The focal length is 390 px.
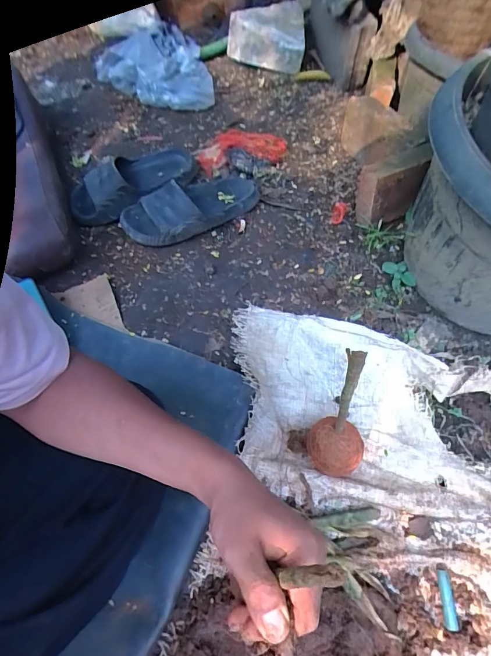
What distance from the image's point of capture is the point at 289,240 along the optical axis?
0.736m

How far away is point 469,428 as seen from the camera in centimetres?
56.8

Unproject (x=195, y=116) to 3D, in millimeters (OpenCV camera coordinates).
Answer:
(-120, -510, 937)

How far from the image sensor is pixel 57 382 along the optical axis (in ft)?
1.234

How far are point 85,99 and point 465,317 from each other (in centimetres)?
103.9

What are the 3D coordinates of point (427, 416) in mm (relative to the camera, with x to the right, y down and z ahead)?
(259, 127, 555)

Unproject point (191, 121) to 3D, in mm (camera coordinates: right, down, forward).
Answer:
(-130, -492, 928)

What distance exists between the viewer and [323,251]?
0.724 meters

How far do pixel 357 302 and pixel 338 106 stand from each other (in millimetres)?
573

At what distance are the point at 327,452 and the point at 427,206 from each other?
1.216 feet

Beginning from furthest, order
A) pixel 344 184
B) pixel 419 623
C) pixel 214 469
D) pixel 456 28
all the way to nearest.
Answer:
pixel 344 184 > pixel 456 28 > pixel 419 623 > pixel 214 469

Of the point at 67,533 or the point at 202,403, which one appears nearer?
the point at 67,533

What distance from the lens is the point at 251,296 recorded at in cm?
67.9

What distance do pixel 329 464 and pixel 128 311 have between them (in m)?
0.401

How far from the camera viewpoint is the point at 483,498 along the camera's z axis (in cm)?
49.0

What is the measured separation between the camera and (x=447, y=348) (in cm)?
62.9

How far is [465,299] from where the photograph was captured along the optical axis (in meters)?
0.567

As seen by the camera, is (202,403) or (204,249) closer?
(202,403)

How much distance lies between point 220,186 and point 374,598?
0.712 metres

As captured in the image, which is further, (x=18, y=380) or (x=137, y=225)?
(x=137, y=225)

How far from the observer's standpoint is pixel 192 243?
0.744 metres

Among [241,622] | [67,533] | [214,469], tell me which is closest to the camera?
[241,622]

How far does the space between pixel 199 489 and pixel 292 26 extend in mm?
1122
